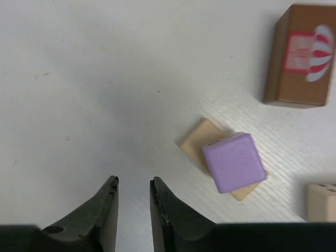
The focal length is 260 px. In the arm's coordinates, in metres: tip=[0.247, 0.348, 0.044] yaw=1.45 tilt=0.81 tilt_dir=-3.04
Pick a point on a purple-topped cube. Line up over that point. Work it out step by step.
Purple-topped cube: pixel (234, 161)
Going straight down, the gripper lands at: (150, 166)
Gap right in the picture ≈ 0.058 m
Gap up in the picture ≈ 0.011 m
Picture right, in the arm's axes = (cos(yaw), sin(yaw)) = (cos(1.45), sin(1.45)) = (0.121, 0.993)
Picture up, in the arm's axes = (-sin(yaw), cos(yaw)) = (-0.993, 0.121)
Move = gap right × picture right + gap up × picture up = 0.058 × (0.121, 0.993) + 0.011 × (-0.993, 0.121) = (-0.004, 0.059) m
Goal = tip + move = (0.247, 0.348) + (-0.004, 0.059) = (0.243, 0.407) m
Length of the move = √((-0.004)² + 0.059²) = 0.059 m
Already lined up (within 0.02 m)? 0.059 ≥ 0.02, so no
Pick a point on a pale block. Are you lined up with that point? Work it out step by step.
Pale block: pixel (324, 203)
Going straight down, the gripper lands at: (150, 166)
Gap right in the picture ≈ 0.116 m
Gap up in the picture ≈ -0.017 m
Picture right, in the arm's axes = (cos(yaw), sin(yaw)) = (cos(1.45), sin(1.45)) = (0.121, 0.993)
Picture up, in the arm's axes = (-sin(yaw), cos(yaw)) = (-0.993, 0.121)
Move = gap right × picture right + gap up × picture up = 0.116 × (0.121, 0.993) + (-0.017) × (-0.993, 0.121) = (0.031, 0.113) m
Goal = tip + move = (0.247, 0.348) + (0.031, 0.113) = (0.278, 0.461) m
Length of the move = √(0.031² + 0.113²) = 0.117 m
Lined up (within 0.02 m)? 0.117 ≥ 0.02, so no
